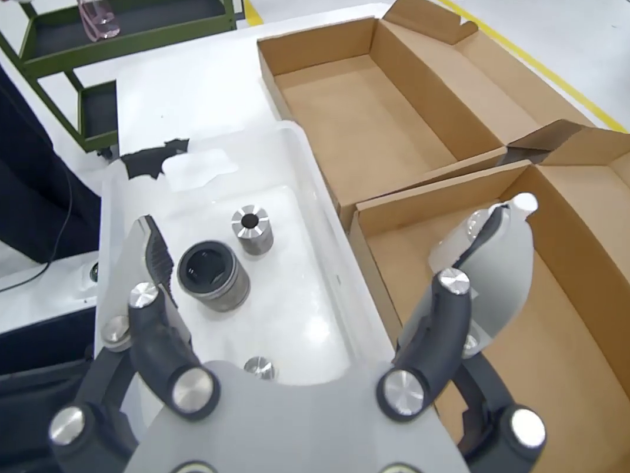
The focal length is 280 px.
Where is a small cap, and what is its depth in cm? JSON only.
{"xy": [259, 366], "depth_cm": 25.0}
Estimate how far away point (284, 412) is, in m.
0.055
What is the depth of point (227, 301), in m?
0.263
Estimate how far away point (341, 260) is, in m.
0.227
